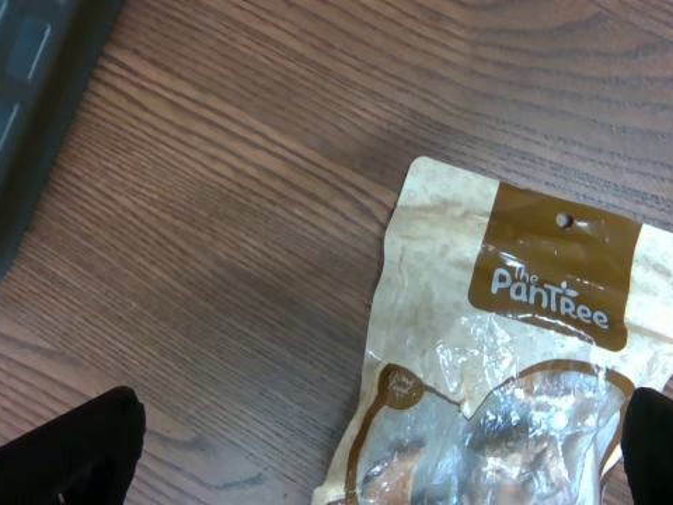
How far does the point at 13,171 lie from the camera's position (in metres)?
0.238

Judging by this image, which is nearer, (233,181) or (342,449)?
(342,449)

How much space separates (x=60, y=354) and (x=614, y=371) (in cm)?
28.3

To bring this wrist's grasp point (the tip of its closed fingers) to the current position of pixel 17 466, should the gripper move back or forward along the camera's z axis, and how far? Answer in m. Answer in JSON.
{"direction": "back", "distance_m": 0.027}

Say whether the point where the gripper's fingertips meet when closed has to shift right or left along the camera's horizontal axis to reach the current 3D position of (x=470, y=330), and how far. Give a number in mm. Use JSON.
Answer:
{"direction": "right", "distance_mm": 52}

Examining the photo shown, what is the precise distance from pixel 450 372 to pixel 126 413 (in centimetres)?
14.7

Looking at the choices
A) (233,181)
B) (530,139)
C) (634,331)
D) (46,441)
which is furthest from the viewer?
(233,181)

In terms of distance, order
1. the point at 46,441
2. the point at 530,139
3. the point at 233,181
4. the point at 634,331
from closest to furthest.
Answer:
the point at 46,441, the point at 634,331, the point at 530,139, the point at 233,181

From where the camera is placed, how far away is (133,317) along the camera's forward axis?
0.256m

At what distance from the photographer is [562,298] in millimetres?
192

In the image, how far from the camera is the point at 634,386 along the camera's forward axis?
185 millimetres

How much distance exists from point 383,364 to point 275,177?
109mm

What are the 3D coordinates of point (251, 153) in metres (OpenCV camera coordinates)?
(-0.043, -0.051, 0.240)

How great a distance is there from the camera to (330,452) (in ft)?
0.776

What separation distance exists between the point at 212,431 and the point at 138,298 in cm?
8.2

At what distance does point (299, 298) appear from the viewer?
237 mm

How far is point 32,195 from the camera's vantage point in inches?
10.21

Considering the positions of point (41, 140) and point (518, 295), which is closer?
point (518, 295)

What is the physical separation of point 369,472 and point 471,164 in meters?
0.155

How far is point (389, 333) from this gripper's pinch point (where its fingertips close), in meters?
0.124

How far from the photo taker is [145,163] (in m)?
0.252

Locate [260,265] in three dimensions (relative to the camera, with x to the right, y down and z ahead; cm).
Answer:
(-3.9, 0.7, 24.1)

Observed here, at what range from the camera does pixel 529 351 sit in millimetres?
190

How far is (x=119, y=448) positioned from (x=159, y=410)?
7.26 inches

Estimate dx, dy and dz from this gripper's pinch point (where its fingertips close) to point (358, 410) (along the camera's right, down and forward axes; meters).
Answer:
(0.004, 0.044, 0.130)

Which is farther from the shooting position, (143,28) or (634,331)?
(143,28)

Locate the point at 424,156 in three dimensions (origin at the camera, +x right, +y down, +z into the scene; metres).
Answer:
(0.044, -0.048, 0.223)
